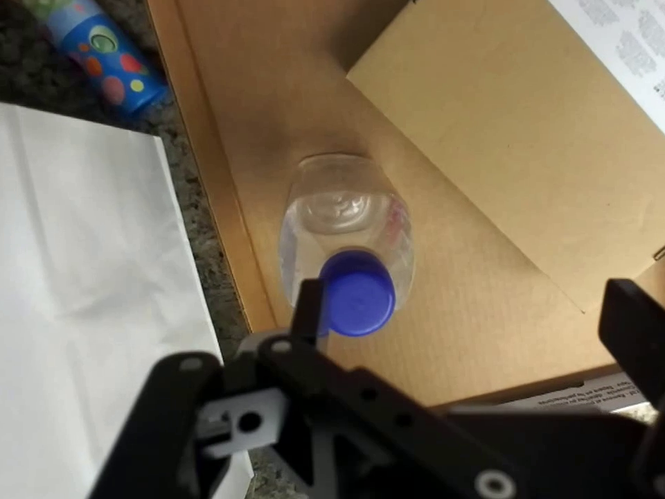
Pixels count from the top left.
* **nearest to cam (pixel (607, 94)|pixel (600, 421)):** Pixel (600, 421).
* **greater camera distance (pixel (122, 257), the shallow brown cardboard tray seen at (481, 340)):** The shallow brown cardboard tray seen at (481, 340).
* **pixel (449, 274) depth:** 381 mm.
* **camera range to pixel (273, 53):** 330 mm.
